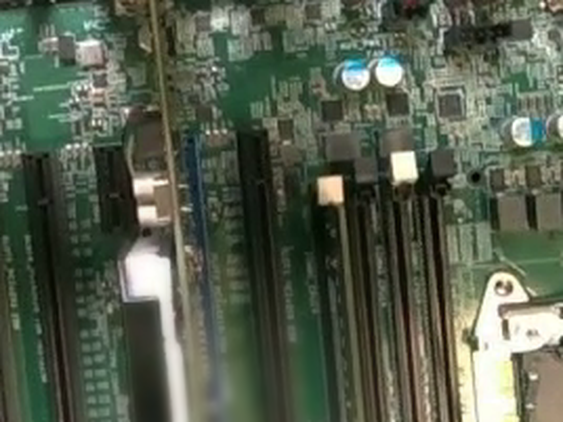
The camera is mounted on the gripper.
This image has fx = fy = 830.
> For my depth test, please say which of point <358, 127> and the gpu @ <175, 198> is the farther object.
Point <358, 127>
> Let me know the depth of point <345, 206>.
239 mm
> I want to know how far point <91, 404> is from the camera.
245 mm
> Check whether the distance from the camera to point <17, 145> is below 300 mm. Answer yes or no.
Yes
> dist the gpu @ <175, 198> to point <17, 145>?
88 mm
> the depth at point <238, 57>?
240 mm
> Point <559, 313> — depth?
252 mm
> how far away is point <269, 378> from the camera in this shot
247 mm
